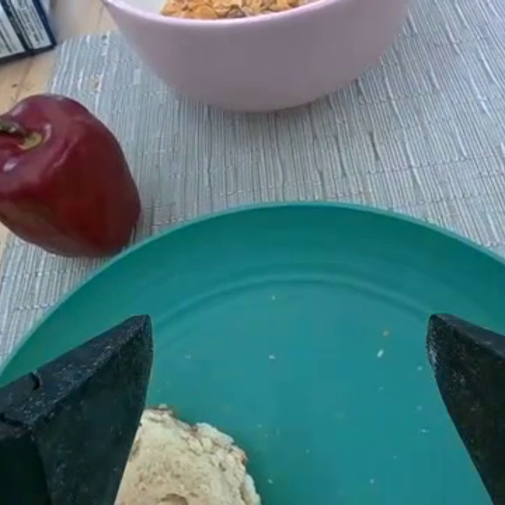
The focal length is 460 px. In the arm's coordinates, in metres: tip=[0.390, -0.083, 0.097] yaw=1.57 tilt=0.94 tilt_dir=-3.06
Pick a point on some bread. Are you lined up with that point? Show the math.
Bread: at (192, 460)
Going straight down, the gripper lands at: (302, 425)
Gap right in the image ≈ -0.041 m
Gap up in the image ≈ -0.015 m
Image right, in the arm's axes = (cos(yaw), sin(yaw)) = (cos(1.57), sin(1.57)) = (0.001, 1.000)
Image up, in the arm's axes = (-sin(yaw), cos(yaw)) = (-1.000, 0.001)
Move = gap right × image right + gap up × image up = -0.041 × (0.001, 1.000) + (-0.015) × (-1.000, 0.001) = (0.015, -0.041) m
Goal = tip + move = (0.390, -0.083) + (0.015, -0.041) = (0.405, -0.124) m
Distance to move = √(0.015² + (-0.041)²) = 0.044 m
Lined up (within 0.02 m)? 0.044 ≥ 0.02, so no
